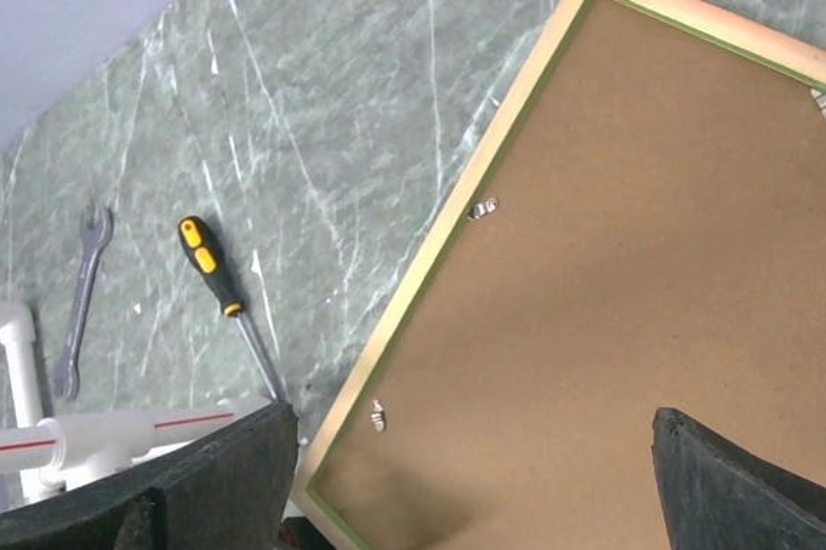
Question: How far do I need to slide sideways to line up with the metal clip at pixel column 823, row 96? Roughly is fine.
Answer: Right 18 cm.

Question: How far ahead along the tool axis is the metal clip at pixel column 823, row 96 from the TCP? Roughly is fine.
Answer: 24 cm.

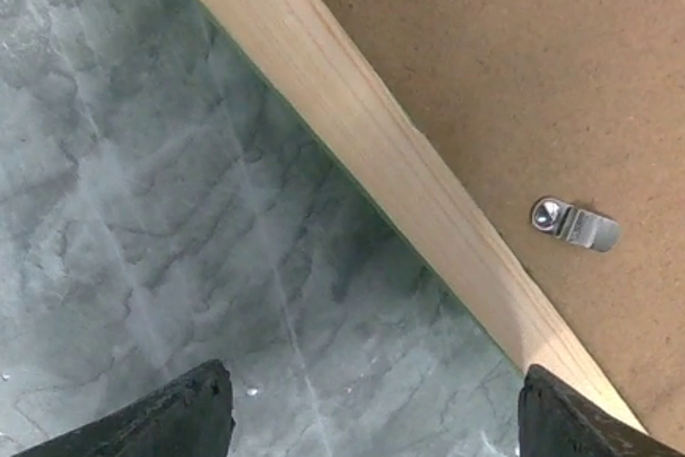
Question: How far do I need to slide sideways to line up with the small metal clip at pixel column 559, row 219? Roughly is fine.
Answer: Right 4 cm.

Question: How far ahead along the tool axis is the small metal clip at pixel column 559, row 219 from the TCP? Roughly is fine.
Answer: 3 cm.

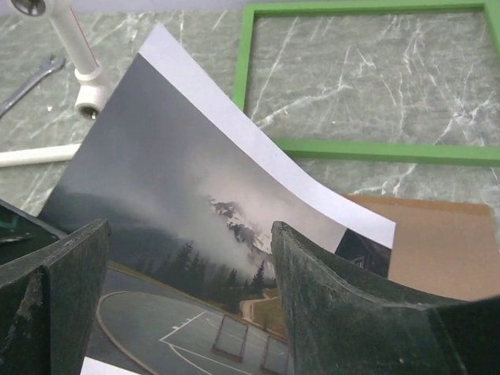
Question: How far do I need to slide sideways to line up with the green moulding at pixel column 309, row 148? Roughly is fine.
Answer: Right 16 cm.

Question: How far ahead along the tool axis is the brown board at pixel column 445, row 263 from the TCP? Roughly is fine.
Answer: 12 cm.

